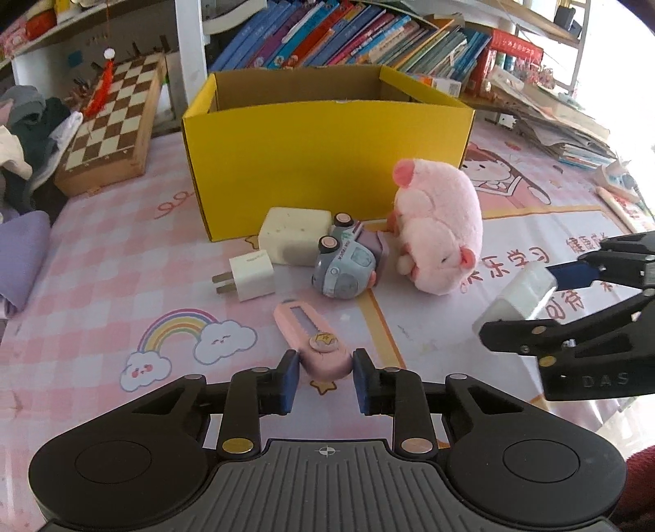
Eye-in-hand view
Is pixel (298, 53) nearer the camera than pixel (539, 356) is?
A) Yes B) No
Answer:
B
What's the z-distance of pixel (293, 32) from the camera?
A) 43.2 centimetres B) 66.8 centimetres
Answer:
A
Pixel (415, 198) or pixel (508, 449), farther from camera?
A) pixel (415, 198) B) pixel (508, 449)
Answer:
A
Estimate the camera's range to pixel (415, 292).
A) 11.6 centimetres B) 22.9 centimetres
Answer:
B
